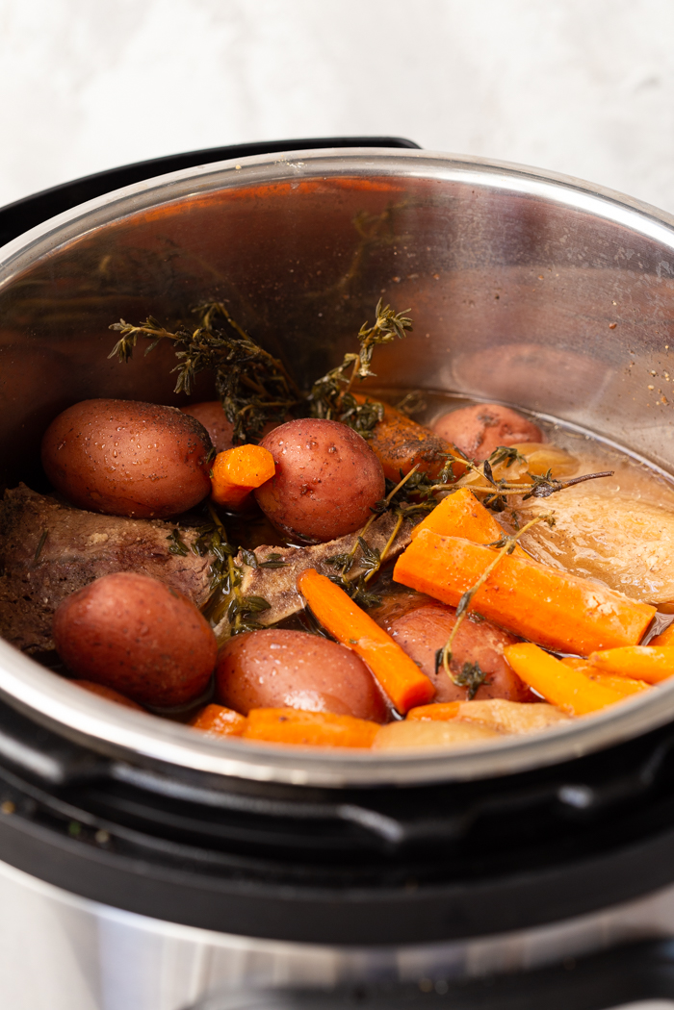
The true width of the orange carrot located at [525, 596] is 0.9 inches.
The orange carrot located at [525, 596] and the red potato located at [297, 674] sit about 3.2 inches from each other.
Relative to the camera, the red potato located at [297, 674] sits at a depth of 14.1 inches.
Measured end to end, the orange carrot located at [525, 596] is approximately 3.2 inches.
